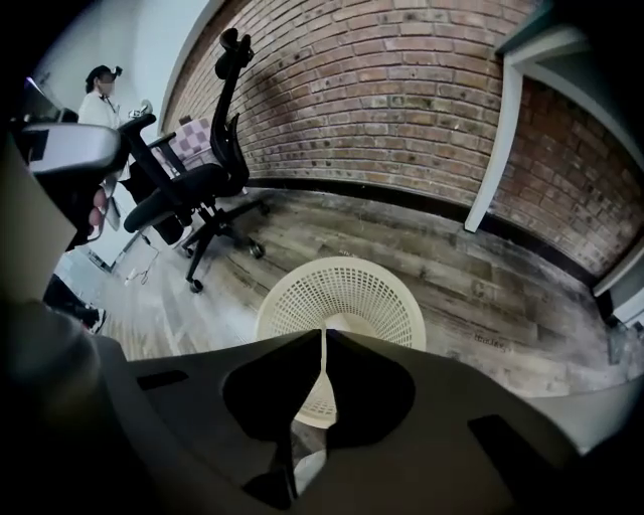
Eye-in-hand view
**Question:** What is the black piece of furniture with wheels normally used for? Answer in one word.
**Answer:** Sitting

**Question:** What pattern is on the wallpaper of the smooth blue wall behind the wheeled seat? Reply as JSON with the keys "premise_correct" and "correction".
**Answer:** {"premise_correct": false, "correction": "The wall behind the wheeled seat is reddish-brown brick, not smooth blue wallpaper."}

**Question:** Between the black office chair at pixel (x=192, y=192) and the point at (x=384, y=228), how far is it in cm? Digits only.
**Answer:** 84.5

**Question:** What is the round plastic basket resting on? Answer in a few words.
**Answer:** On the wood-look floor

